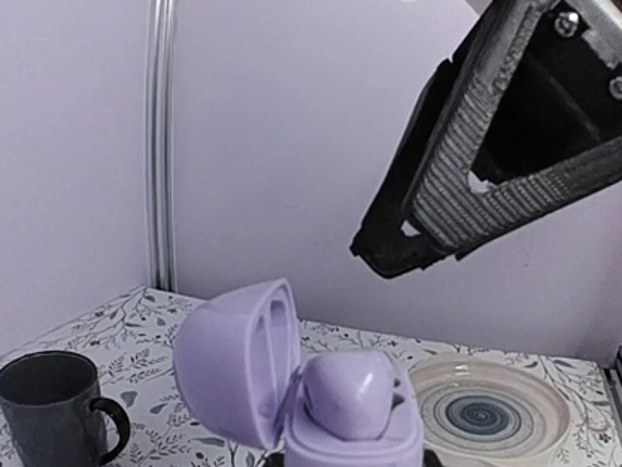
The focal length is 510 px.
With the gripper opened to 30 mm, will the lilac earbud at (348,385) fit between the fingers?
yes

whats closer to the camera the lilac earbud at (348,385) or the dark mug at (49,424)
lilac earbud

